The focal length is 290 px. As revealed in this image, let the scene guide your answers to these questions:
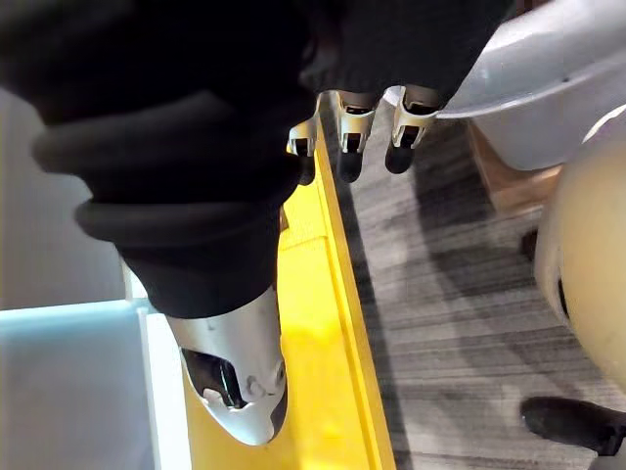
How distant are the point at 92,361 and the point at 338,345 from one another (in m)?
0.804

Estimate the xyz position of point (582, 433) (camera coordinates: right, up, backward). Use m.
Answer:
(0.423, -0.287, -0.453)

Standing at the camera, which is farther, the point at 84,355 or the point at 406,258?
the point at 84,355

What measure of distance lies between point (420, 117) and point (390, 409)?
666 millimetres

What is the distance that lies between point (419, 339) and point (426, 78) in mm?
625

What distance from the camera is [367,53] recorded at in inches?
2.33

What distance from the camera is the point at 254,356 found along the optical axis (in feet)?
0.266

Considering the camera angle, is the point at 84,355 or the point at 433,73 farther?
the point at 84,355

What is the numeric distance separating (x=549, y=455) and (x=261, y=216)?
685 millimetres

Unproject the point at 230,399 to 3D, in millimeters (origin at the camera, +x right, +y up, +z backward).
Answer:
(-22, -43, -84)

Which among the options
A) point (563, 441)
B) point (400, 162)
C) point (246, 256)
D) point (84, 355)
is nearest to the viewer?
point (246, 256)

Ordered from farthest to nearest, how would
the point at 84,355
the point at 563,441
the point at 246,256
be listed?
the point at 84,355 > the point at 563,441 > the point at 246,256

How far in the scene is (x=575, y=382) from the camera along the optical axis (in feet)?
1.560

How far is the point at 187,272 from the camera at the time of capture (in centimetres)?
6.4

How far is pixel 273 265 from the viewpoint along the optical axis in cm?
7.6

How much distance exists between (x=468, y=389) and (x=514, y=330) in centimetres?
13.9

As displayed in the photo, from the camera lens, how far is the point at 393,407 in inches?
25.03

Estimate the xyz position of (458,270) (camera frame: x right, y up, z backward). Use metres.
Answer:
(0.293, -0.046, -0.582)

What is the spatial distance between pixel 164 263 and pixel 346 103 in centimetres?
10.6

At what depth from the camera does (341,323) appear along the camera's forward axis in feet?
1.634

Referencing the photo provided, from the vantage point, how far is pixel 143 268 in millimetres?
64

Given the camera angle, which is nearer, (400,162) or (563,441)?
(400,162)

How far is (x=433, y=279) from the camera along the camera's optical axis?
0.606m
